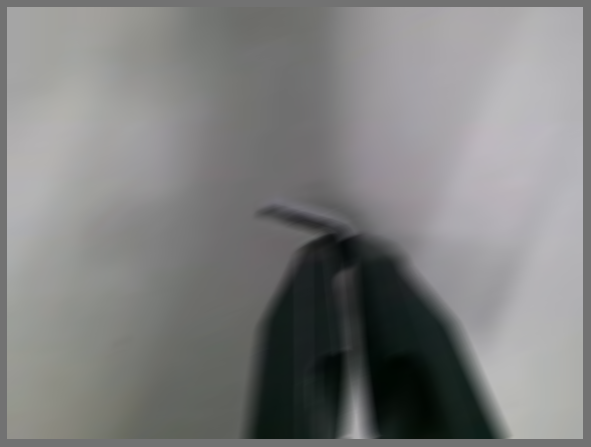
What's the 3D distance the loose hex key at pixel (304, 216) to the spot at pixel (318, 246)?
15 millimeters
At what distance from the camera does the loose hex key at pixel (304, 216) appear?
98 millimeters
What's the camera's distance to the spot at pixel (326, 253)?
80 millimeters
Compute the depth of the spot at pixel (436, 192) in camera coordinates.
101 millimeters
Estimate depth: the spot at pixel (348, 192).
103 millimeters
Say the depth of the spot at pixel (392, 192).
102 millimeters
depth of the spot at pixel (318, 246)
85 millimeters
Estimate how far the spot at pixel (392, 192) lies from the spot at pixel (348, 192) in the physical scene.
13 millimeters
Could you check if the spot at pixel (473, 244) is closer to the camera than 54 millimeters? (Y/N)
N
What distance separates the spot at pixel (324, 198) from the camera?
103 millimeters
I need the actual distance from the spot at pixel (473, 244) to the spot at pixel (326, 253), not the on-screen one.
47 millimeters
